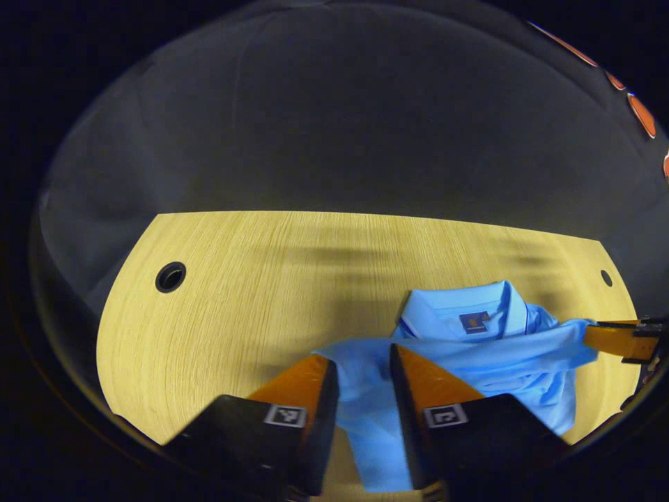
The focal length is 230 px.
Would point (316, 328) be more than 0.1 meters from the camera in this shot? yes
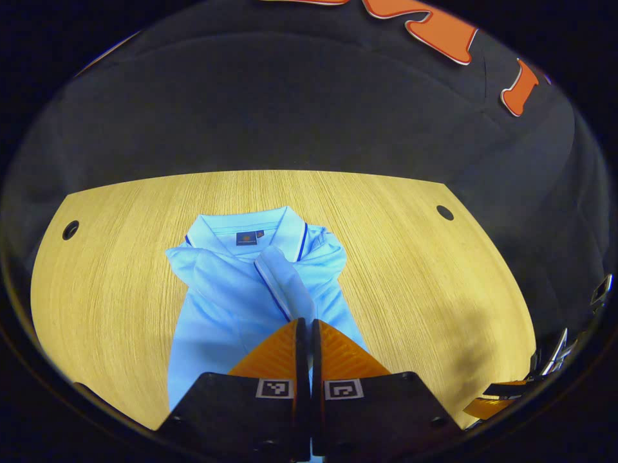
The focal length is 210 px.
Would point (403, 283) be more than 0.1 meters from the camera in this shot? yes
